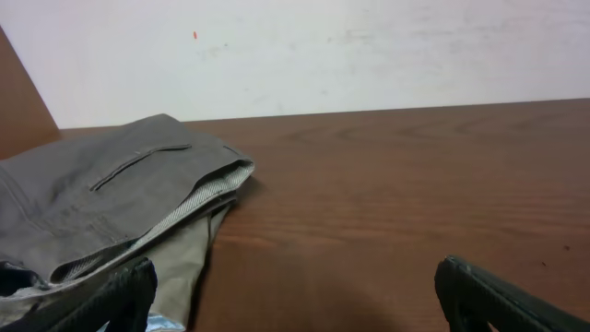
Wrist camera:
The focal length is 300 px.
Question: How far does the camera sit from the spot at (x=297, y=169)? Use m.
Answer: about 0.445 m

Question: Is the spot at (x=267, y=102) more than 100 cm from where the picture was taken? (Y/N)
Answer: N

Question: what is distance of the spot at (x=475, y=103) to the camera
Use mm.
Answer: about 597 mm

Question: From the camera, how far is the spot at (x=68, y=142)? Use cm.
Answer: about 39.3 cm

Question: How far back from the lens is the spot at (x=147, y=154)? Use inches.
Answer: about 13.9 in

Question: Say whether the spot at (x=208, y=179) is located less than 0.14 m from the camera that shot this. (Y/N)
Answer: N

